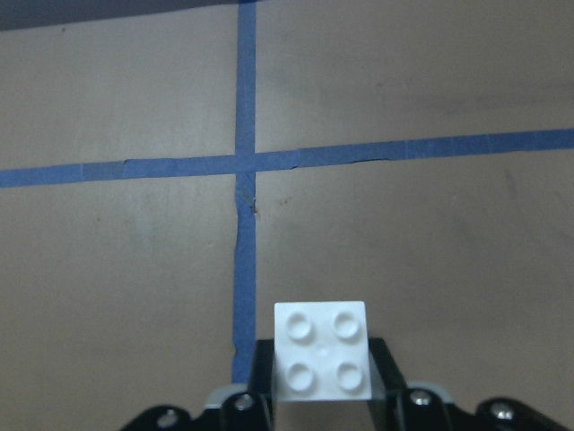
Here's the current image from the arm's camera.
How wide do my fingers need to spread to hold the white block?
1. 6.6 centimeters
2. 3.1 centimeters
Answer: 2
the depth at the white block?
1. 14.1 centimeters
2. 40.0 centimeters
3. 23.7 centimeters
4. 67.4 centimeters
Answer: 1
